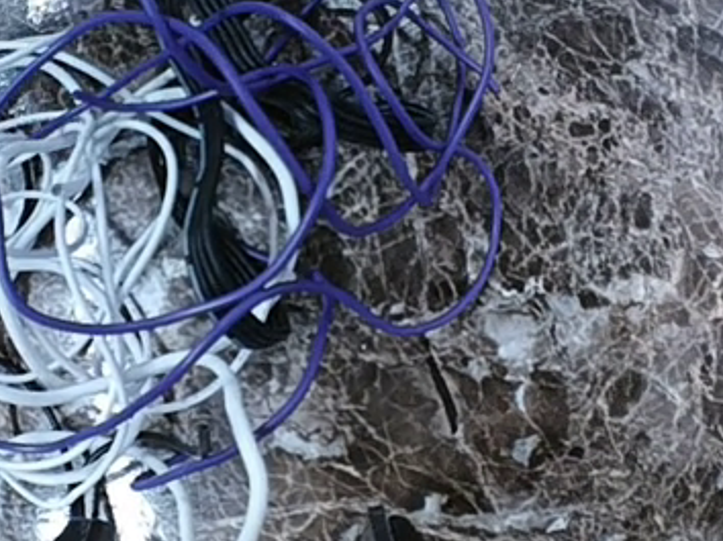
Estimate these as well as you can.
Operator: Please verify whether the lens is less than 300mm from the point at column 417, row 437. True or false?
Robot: True
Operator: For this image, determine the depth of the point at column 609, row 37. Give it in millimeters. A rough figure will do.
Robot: 150
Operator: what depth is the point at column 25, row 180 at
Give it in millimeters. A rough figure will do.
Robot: 153
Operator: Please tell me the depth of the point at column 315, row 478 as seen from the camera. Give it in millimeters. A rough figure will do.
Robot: 149
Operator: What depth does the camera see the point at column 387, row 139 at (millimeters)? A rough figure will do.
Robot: 135
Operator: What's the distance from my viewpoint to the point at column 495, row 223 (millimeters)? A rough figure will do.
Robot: 148
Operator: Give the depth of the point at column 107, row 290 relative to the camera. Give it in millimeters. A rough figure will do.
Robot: 149
